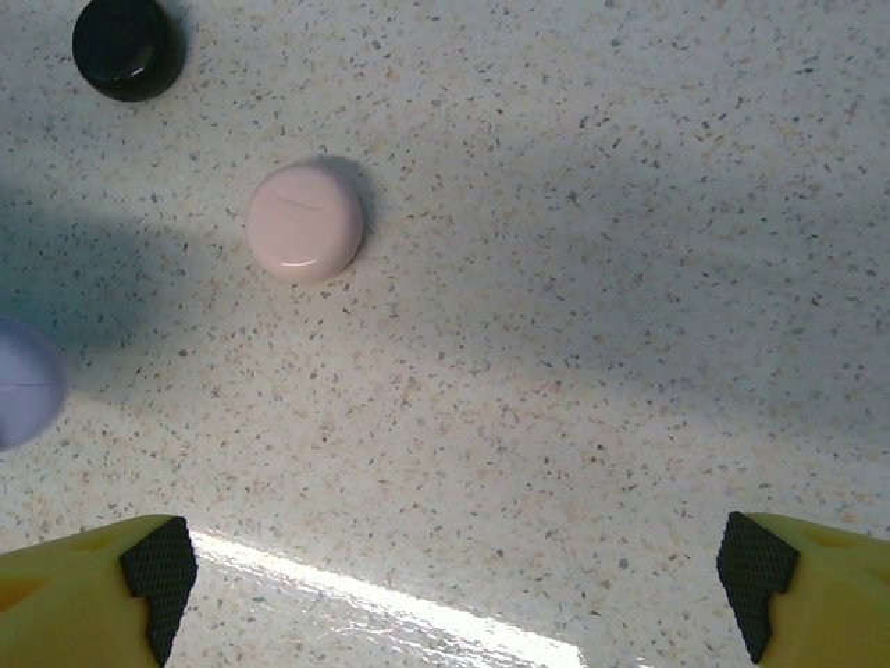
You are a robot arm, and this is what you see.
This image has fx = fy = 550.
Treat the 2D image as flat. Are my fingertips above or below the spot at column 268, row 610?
above

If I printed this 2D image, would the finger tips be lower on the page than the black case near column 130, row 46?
yes

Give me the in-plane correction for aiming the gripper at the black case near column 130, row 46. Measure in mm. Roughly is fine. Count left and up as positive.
(144, 83)

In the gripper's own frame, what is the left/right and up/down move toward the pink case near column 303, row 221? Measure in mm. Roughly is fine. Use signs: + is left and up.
(59, 18)

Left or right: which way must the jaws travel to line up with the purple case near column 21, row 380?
left

